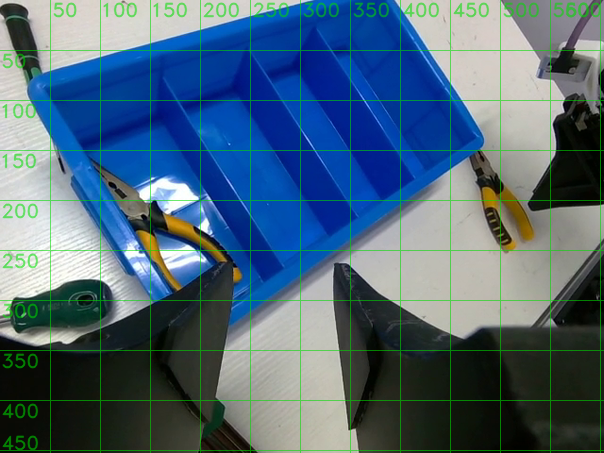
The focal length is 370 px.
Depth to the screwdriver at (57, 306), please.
roughly 24.8 cm
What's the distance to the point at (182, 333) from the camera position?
roughly 8.7 cm
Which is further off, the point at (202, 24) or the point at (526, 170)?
the point at (526, 170)
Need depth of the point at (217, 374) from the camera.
roughly 12.3 cm
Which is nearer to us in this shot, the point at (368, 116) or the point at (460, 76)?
the point at (368, 116)
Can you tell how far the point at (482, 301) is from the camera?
roughly 42.9 cm
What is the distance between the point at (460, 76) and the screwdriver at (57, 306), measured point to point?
roughly 55.6 cm
